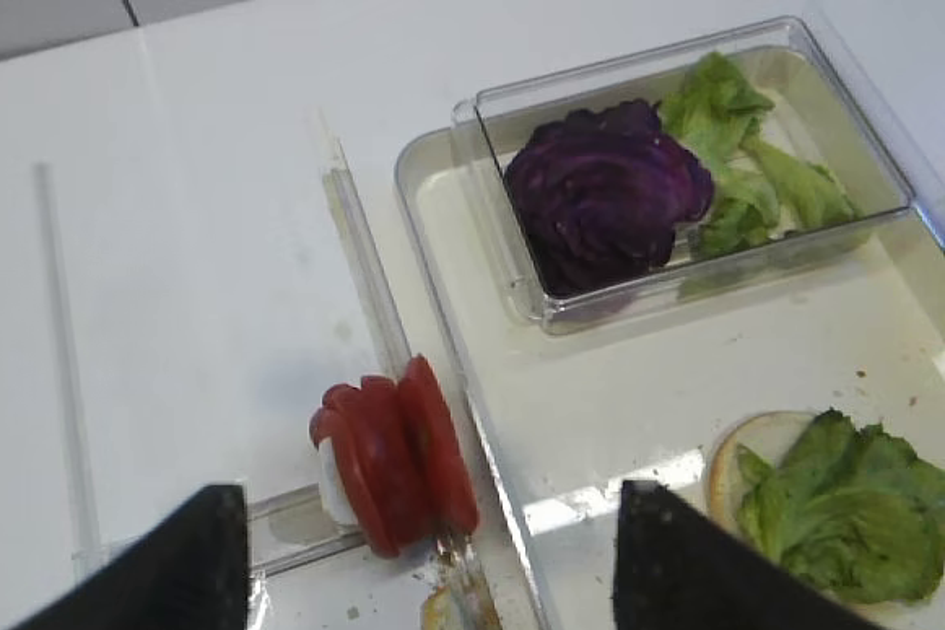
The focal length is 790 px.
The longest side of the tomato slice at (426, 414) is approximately 78 millimetres.
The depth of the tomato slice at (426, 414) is 339 millimetres.
